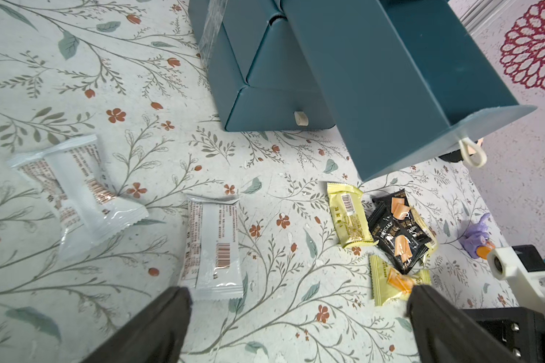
[request] what correction lines the end effector up with the whitish packet @ 64,168? horizontal and vertical
No need to be exact. Use a full sentence.
[reply] Relative to where the gripper currently aims, the whitish packet @ 64,168 lies 18 cm to the left and 0 cm up.
[request] Compute the distance along the gripper's forward axis from the finger tips to the whitish packet @ 64,168. No need to be exact. Use a full sentence.
[reply] Looking down the gripper's axis, the fingertips are behind the whitish packet @ 64,168 by 10 cm.
